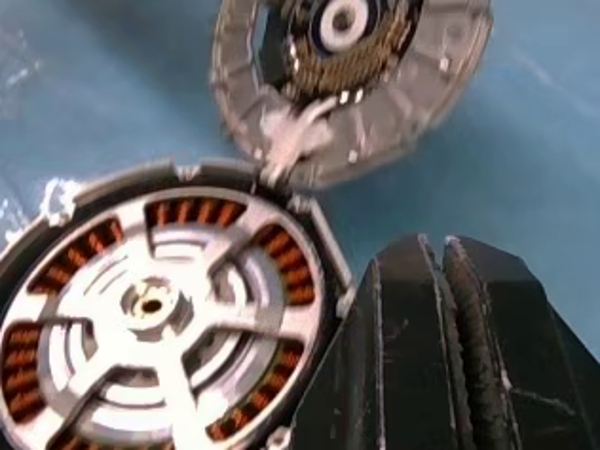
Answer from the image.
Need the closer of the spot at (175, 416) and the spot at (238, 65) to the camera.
the spot at (175, 416)
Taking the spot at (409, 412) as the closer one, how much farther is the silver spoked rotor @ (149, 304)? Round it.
11 cm
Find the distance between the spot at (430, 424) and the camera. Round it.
6 cm
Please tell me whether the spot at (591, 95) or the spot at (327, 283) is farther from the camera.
the spot at (591, 95)
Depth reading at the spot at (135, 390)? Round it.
17 cm
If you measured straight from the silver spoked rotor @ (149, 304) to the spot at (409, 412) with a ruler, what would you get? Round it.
12 cm
